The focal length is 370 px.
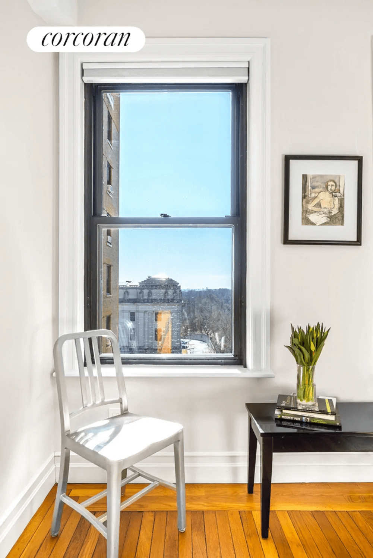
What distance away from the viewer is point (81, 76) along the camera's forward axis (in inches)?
83.0

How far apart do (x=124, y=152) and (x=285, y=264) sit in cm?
115

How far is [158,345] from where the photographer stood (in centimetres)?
224

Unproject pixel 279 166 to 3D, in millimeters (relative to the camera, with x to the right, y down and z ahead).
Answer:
(523, -634, 2094)

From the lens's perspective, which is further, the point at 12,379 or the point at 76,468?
the point at 76,468

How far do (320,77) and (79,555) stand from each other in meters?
2.62

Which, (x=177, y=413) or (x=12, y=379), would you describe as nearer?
(x=12, y=379)

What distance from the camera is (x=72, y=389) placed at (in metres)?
2.10

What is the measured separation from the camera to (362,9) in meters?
2.07

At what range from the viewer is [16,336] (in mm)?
1661

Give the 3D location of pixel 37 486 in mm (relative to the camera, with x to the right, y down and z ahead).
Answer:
(-739, 1028, 1847)

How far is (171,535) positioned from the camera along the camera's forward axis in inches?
65.6

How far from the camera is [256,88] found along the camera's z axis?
208 centimetres

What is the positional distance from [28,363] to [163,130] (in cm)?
149

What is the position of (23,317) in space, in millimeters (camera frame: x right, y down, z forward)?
(-758, 181, 1733)

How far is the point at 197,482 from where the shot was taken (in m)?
2.08

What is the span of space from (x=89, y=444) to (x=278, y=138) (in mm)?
1809

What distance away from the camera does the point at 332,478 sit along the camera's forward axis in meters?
2.10

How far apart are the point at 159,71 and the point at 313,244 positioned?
1300mm

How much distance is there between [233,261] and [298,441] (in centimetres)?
103
